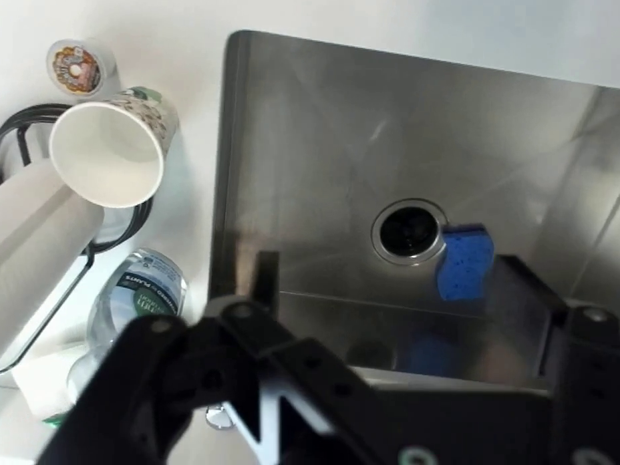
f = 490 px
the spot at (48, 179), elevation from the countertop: 8.7 cm.
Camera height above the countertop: 49.1 cm.
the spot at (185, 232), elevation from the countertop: 0.0 cm.
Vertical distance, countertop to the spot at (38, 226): 14.7 cm.
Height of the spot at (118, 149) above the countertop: 3.7 cm.
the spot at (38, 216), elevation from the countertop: 14.1 cm.
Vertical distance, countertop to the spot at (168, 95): 0.0 cm.
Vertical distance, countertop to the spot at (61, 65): 5.1 cm.
